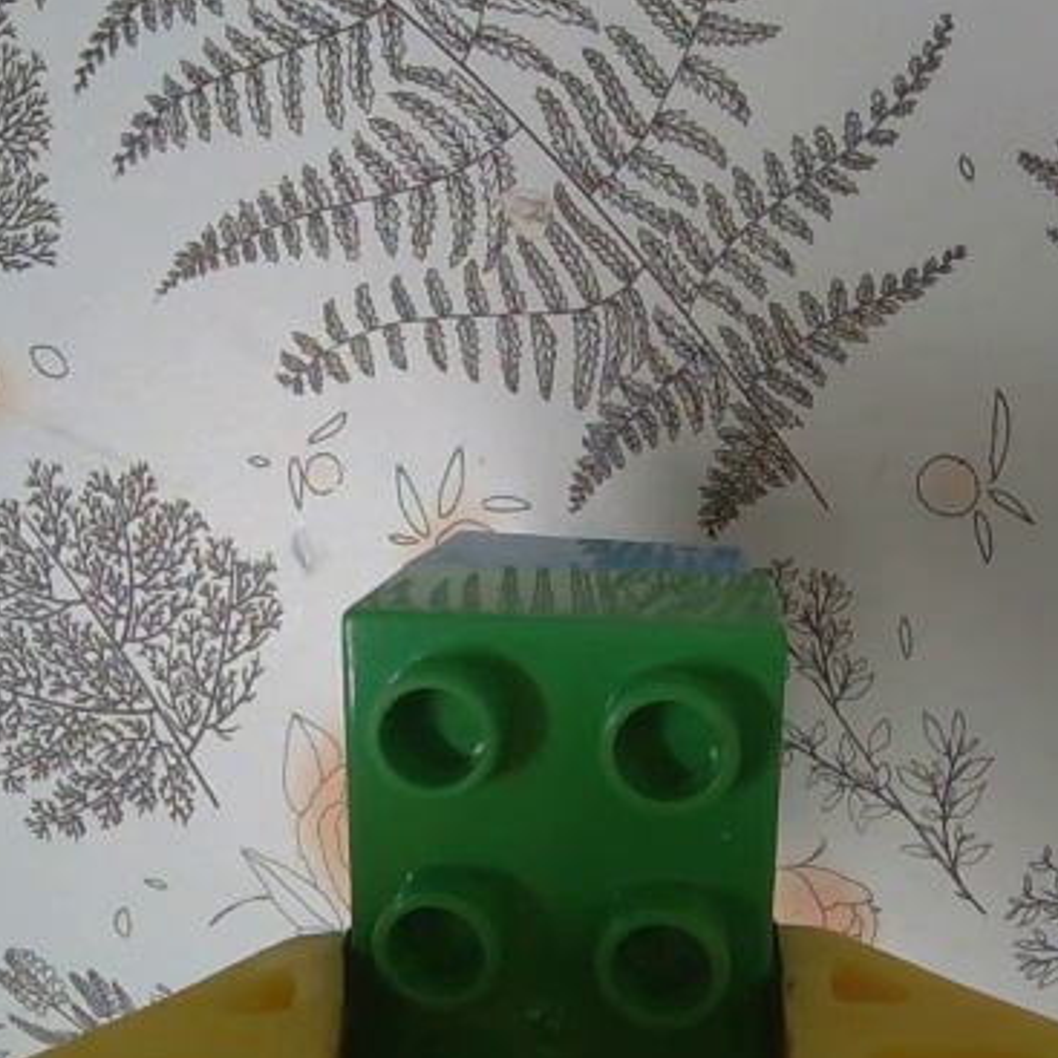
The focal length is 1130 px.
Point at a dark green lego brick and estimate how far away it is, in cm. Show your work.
Position in the image: (566, 699)
Edges: (353, 898), (771, 898)
Size in the image = 771 - 353 = 418 px
Physical size: about 3.0 cm
Distance = focal length * physical size / size in the image = 1130 * 3.0 / 418 = 8.1 cm
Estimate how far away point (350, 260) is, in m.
0.158
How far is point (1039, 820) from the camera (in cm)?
15.7
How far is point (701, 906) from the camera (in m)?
0.078
